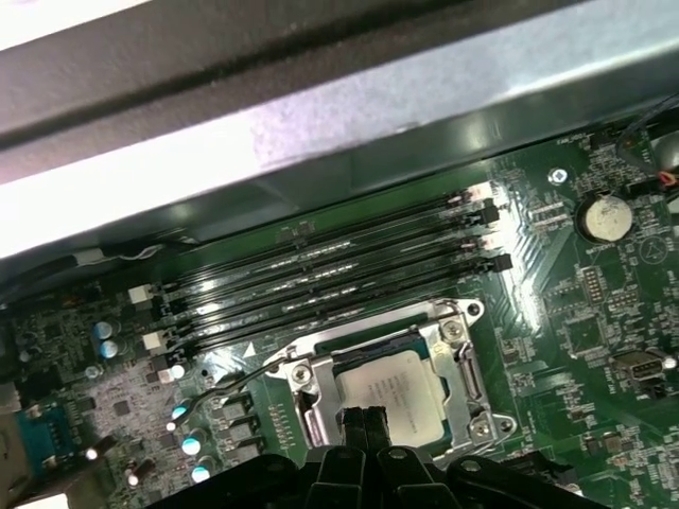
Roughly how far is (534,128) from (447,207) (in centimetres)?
4.6

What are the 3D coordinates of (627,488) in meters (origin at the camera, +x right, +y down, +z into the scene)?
(0.134, 0.105, 0.192)

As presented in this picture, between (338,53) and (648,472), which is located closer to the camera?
(338,53)

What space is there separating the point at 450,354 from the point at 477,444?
0.044 metres

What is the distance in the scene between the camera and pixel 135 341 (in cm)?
19.5

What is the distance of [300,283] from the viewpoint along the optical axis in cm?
19.0

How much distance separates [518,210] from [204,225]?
139 mm

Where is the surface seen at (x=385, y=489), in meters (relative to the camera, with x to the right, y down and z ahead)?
(0.012, 0.056, 0.102)

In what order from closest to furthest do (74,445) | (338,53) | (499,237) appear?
(338,53) < (499,237) < (74,445)

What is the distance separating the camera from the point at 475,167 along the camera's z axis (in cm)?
18.7

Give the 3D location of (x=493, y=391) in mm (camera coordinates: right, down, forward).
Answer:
(71, 60, 192)

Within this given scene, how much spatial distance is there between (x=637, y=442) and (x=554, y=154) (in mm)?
138

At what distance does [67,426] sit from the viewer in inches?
7.76

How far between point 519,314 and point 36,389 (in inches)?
8.55

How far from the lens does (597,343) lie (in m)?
0.190

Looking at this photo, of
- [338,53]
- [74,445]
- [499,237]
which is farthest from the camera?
[74,445]

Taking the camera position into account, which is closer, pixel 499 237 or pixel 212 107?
pixel 212 107

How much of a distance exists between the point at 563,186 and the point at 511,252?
3.8cm

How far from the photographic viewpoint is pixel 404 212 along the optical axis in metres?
0.186

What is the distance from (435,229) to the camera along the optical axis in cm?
18.6

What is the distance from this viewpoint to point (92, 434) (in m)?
0.198

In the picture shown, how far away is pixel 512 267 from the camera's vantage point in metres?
0.189

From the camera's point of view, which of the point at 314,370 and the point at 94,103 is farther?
the point at 314,370
